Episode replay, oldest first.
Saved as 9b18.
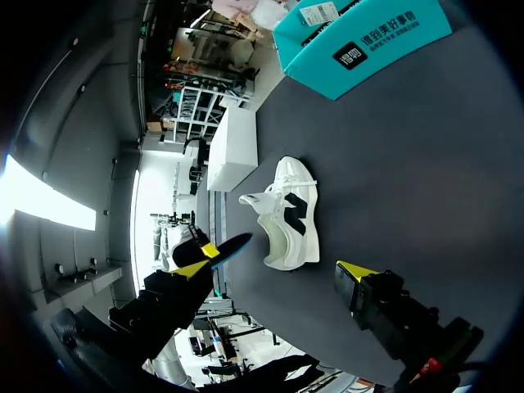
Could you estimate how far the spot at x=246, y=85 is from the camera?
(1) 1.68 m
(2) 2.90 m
2
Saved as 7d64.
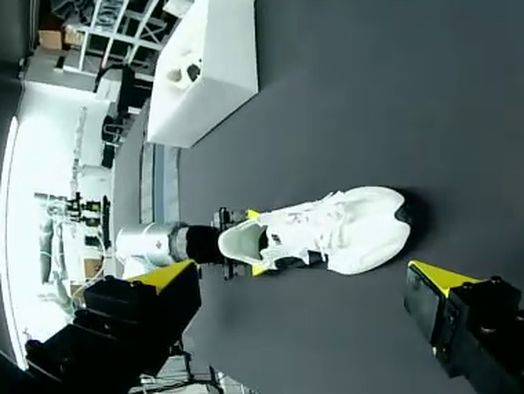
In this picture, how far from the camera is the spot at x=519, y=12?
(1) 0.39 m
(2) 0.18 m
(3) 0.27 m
2
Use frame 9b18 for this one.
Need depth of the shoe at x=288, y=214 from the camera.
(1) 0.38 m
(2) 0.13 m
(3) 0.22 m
1
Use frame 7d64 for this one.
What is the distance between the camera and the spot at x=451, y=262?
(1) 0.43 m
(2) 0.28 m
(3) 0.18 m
2
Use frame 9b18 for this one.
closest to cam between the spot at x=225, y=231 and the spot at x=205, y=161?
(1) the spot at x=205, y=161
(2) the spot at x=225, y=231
2
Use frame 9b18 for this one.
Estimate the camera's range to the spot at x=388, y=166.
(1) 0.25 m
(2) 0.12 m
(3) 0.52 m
1
